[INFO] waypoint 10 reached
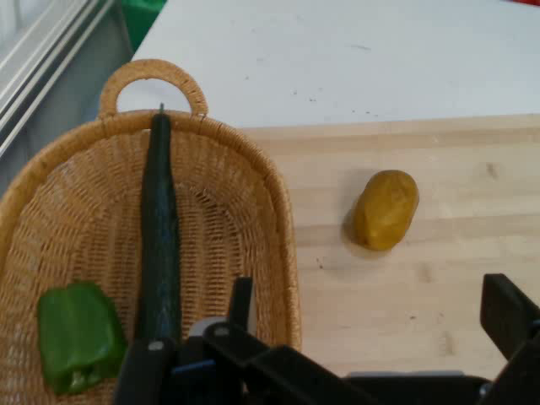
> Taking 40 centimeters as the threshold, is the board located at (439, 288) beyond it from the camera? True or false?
true
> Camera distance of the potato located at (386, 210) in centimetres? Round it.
Around 50 centimeters.
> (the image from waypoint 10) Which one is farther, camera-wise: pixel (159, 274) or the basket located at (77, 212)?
Looks like the basket located at (77, 212).
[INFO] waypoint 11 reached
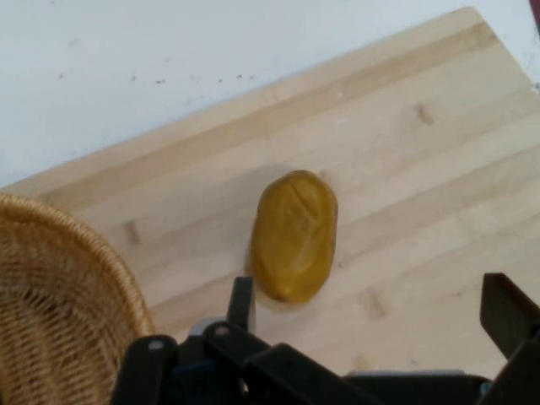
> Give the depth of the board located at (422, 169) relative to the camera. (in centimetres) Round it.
Depth: 41 centimeters.
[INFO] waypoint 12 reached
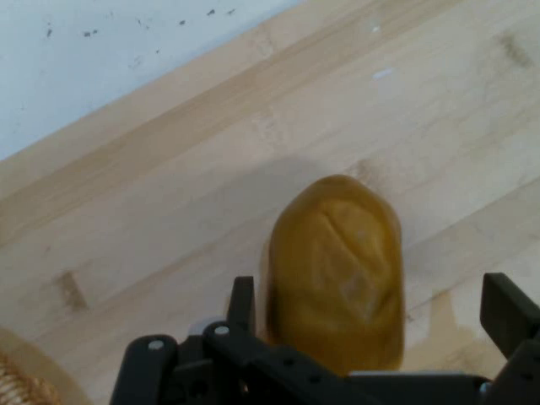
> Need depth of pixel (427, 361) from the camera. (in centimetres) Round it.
Approximately 23 centimeters.
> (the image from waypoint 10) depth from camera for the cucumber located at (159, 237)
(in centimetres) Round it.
Estimated at 45 centimeters.
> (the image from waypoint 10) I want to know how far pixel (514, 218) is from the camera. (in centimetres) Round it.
It's 56 centimeters away.
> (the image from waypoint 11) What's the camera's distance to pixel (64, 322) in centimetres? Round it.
Looks like 37 centimeters.
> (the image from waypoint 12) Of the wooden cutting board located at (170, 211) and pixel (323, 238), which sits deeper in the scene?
The wooden cutting board located at (170, 211) is further away.
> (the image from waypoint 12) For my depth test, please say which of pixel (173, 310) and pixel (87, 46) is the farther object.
The more distant is pixel (87, 46).
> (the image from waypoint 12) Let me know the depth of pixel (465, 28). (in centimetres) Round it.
Pixel (465, 28) sits about 28 centimeters away.
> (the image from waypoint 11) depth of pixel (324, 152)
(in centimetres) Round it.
Somewhere near 42 centimeters.
